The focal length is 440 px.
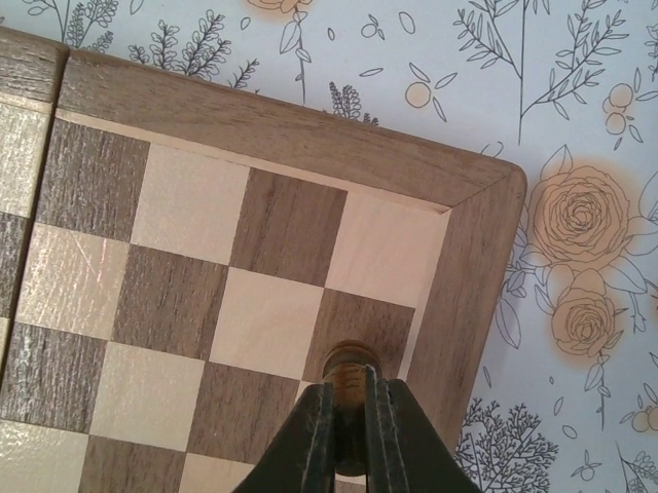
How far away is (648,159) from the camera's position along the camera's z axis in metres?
0.16

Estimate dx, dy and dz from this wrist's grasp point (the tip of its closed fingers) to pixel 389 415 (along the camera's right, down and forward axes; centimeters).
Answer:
(0.4, -0.6, -2.1)

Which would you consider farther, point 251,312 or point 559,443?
point 559,443

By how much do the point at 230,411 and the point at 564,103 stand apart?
16.0 cm

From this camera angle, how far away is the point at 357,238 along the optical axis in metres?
0.14

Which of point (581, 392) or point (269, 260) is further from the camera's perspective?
point (581, 392)

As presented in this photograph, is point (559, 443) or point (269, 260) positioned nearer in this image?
point (269, 260)

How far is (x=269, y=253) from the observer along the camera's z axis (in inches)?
5.36

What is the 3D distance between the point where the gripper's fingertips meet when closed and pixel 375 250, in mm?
55

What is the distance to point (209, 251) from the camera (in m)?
0.14

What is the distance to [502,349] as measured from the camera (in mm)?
167

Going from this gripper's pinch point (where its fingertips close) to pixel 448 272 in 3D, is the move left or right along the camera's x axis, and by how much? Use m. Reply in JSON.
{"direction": "right", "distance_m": 0.032}

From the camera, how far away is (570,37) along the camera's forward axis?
0.16m

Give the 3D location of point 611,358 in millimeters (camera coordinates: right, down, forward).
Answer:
(112, 45, 168)

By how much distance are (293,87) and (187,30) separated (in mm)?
41

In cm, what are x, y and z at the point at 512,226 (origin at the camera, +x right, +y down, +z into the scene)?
(5.8, -0.6, 13.8)

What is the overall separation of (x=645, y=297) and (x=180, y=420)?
0.18 metres

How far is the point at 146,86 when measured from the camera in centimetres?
13.1

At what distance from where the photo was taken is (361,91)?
0.516 feet

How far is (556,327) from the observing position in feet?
0.55

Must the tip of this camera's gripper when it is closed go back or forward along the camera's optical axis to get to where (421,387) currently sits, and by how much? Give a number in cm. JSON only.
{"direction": "forward", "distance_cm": 4.7}

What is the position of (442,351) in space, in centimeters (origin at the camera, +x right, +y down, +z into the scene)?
(3.7, 3.4, 14.1)

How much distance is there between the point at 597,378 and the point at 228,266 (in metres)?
0.15

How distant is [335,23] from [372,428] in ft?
0.45
